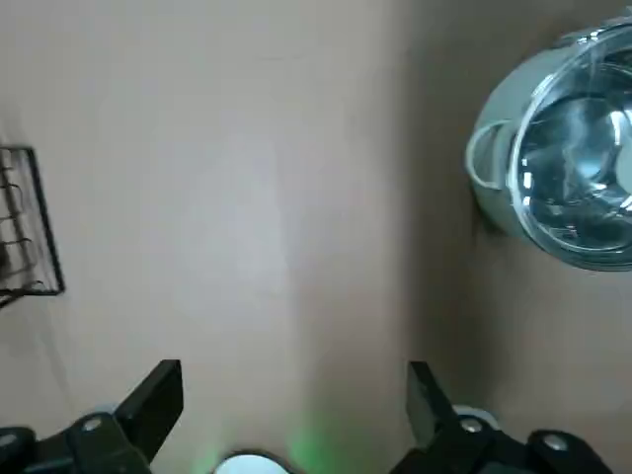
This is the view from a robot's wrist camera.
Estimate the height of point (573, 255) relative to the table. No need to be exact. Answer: Point (573, 255) is 14 cm above the table.
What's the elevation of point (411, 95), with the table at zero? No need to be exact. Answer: Measured up from the table, point (411, 95) is at 0 cm.
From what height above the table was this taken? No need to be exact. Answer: The lens's height over the table is 54 cm.
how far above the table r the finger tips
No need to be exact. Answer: The fingertips are 40 cm off the table.
